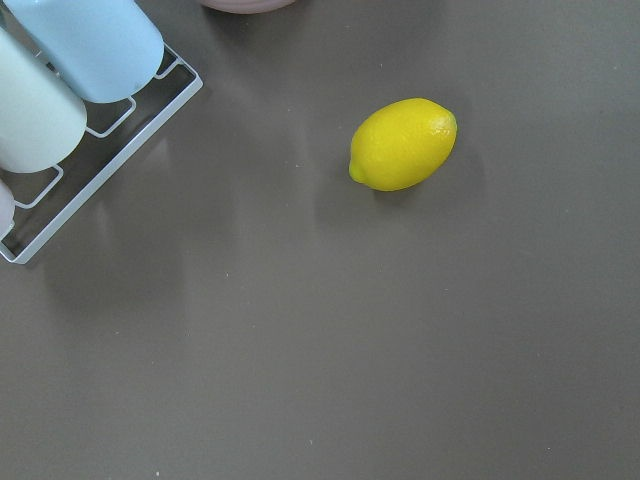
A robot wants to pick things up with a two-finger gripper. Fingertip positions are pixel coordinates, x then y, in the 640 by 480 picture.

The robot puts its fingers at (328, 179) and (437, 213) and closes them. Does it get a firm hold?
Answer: No

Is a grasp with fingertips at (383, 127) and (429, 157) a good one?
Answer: No

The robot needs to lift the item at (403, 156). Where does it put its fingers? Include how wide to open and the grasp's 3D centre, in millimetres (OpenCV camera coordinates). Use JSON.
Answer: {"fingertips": [[347, 133], [455, 164]], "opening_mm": 90, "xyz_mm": [64, -75, 373]}

